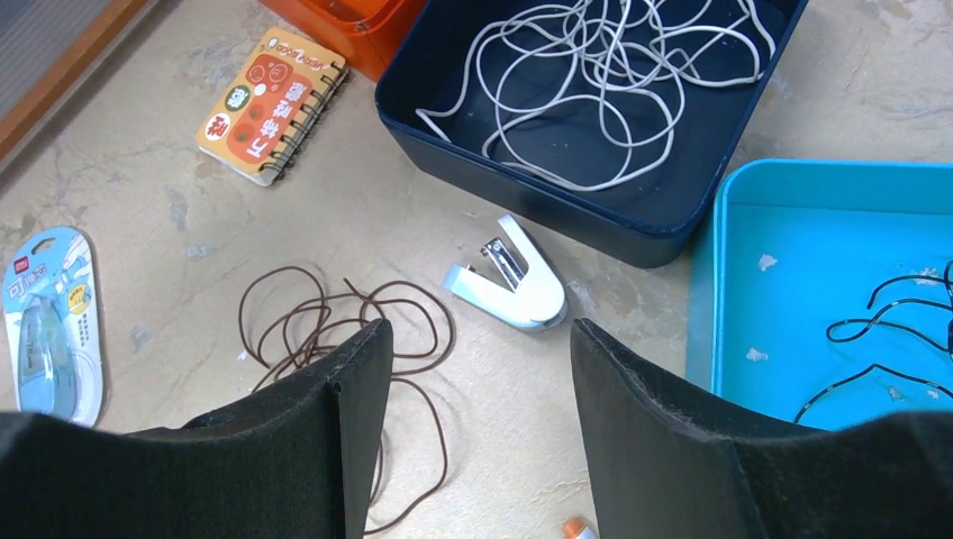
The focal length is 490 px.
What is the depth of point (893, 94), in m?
0.267
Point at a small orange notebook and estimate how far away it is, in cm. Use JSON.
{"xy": [260, 122], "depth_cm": 34.0}
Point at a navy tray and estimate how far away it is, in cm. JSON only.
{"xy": [597, 219], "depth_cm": 23.3}
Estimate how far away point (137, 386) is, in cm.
32.3
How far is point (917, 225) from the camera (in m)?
0.245
